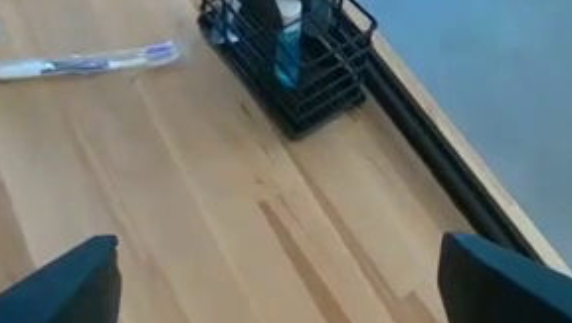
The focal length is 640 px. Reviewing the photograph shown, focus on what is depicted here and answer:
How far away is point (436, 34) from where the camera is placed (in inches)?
69.17

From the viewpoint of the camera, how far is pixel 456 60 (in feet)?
5.615

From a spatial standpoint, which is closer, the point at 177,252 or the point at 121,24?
the point at 177,252

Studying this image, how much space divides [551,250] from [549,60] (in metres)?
1.346

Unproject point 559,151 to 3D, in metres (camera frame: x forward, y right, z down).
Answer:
(1.583, 0.645, -0.025)

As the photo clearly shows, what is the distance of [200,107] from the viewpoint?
0.566 m

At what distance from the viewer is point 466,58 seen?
5.632ft

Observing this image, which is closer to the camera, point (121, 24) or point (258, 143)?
point (258, 143)

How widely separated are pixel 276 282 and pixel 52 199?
195 mm

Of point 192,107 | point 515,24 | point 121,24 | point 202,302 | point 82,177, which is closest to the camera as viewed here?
point 202,302

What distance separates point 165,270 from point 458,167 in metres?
0.248

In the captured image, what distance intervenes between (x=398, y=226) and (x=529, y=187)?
1115 millimetres

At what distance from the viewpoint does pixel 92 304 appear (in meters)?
0.087

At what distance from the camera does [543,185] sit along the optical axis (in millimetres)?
1534

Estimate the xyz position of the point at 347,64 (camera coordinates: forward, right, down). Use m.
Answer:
(0.555, 0.051, -0.083)

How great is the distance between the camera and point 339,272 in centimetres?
49.9

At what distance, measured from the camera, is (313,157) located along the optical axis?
0.548m

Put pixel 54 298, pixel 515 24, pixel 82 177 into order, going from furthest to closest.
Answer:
pixel 515 24 → pixel 82 177 → pixel 54 298

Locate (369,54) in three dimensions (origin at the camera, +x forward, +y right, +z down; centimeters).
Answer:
(58.1, 7.3, -9.6)

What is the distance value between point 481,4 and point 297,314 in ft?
5.048

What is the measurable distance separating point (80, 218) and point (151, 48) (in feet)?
0.586

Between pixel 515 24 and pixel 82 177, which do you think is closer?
pixel 82 177

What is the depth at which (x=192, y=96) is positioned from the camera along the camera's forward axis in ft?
1.878
